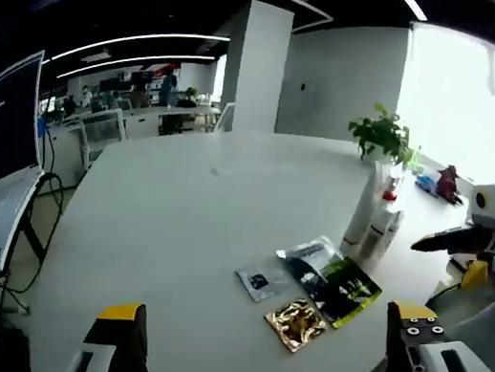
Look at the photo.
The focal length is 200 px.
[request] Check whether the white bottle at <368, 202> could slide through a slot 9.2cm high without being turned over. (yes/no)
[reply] no
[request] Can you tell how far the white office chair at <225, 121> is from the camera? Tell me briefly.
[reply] About 188.3cm from the camera.
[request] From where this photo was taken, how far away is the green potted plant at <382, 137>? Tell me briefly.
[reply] Approximately 88.2cm.
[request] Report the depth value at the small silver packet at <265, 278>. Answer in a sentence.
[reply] It's 28.8cm away.
